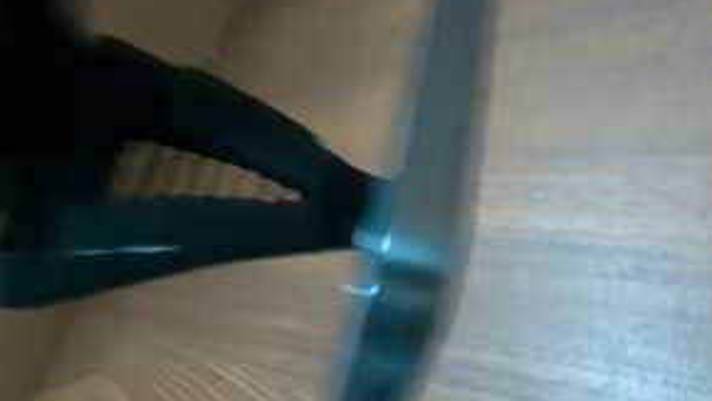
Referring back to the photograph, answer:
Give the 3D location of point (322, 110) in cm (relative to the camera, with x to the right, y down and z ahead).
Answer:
(-2.8, -7.2, 64.4)

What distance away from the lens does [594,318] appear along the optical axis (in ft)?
1.209

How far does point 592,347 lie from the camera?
0.361m

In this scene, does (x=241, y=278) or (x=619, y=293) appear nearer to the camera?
(x=619, y=293)

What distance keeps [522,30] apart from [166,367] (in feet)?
1.180

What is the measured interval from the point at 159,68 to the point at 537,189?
0.296 metres

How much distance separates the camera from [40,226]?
140 millimetres

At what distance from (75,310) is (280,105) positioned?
1.010 ft

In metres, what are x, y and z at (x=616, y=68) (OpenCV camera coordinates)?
(0.138, -0.070, 0.438)

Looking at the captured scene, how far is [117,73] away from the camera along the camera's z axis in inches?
6.71

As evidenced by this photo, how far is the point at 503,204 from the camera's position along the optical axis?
17.60 inches

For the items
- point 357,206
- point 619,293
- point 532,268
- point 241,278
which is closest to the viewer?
point 357,206

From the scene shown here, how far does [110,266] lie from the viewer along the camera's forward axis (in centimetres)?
14.2

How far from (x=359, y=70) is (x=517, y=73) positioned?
171mm

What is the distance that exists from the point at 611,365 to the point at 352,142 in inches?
11.33

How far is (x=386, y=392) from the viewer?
0.070m

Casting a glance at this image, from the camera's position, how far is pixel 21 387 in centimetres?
76.7

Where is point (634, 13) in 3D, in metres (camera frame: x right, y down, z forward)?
(0.151, -0.102, 0.449)

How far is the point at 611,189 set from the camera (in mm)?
399

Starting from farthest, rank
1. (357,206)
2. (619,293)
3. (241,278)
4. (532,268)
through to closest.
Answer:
(241,278) → (532,268) → (619,293) → (357,206)

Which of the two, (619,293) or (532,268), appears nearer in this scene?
(619,293)

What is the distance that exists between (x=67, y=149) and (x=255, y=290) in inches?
16.97
